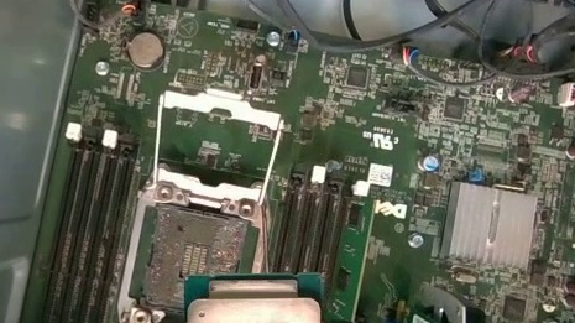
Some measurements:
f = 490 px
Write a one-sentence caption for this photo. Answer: A computer motherboard with an open processor socket sits inside its case, seen from above.
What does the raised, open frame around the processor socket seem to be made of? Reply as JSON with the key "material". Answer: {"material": "metal"}
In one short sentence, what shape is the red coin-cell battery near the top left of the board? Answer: The coin-cell battery is round, but it is silvery rather than red.
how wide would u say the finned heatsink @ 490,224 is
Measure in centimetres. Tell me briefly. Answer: The real-world width of the finned heatsink @ 490,224 is close to 4.7 cm.
